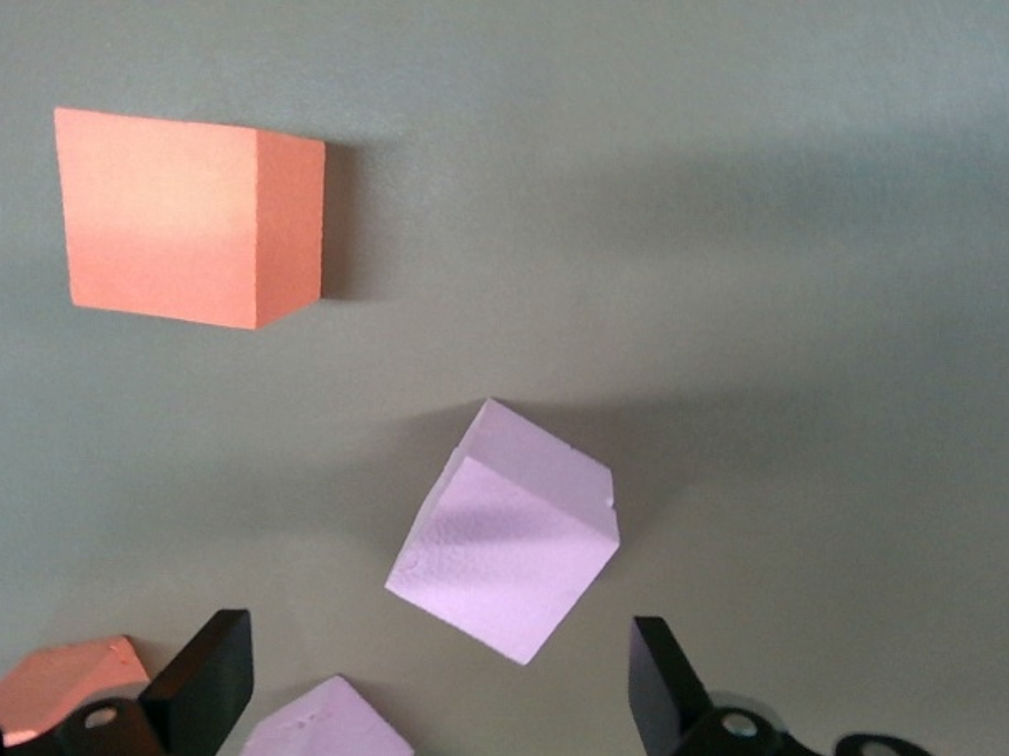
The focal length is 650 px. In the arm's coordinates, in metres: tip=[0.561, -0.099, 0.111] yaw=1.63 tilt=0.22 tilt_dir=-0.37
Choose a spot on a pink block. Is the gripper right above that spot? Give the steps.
Pink block: pixel (512, 535)
Where the gripper would land: (466, 542)
Error right in the image ≈ 0.015 m
Error up in the image ≈ 0.003 m
Image right, in the arm's axes = (cos(yaw), sin(yaw)) = (cos(1.63), sin(1.63)) = (-0.059, 0.998)
Image up, in the arm's axes = (-sin(yaw), cos(yaw)) = (-0.998, -0.059)
Move = error right × image right + error up × image up = 0.015 × (-0.059, 0.998) + 0.003 × (-0.998, -0.059) = (-0.004, 0.015) m
Target = tip + move = (0.561, -0.099) + (-0.004, 0.015) = (0.557, -0.084) m
Length of the move = √((-0.004)² + 0.015²) = 0.016 m
Lined up (within 0.02 m)? 0.016 < 0.02, so yes
